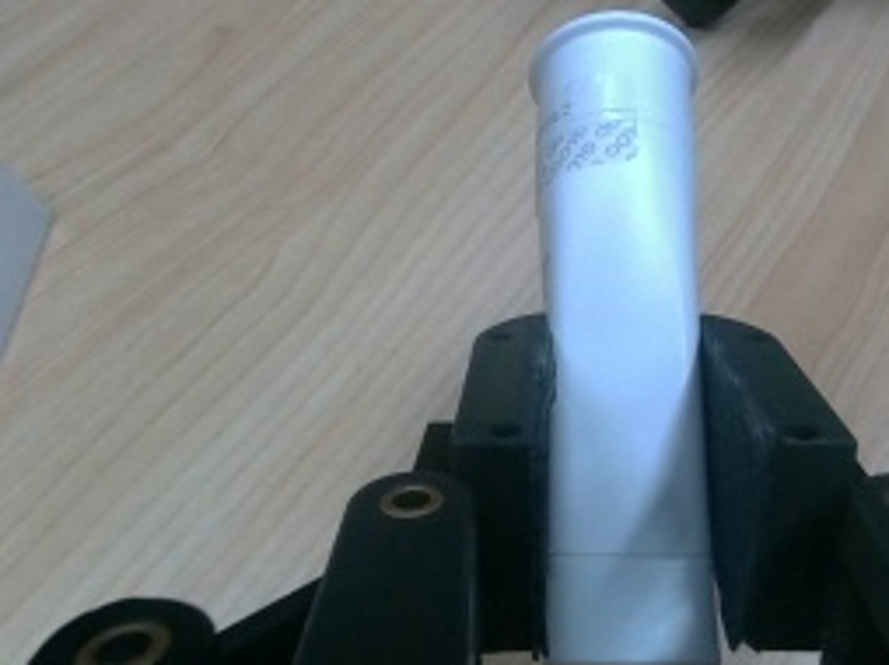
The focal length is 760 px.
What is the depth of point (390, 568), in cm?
6.4
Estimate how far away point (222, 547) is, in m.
0.169
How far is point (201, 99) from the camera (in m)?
0.250
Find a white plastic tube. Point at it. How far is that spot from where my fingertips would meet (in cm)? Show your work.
Where the fingertips would meet: pixel (618, 401), depth ≈ 11.2 cm
White plastic tube: pixel (617, 306), depth ≈ 9.6 cm
Forward = object depth - fingertip depth = 9.6 - 11.2 = -1.6 cm
Right of the fingertips ≈ -0.2 cm
Down from the fingertips ≈ -1.3 cm
Straight-line distance = √(forward² + right² + down²) = √((-1.6)² + (-0.2)² + (-1.3)²) = 2.1 cm
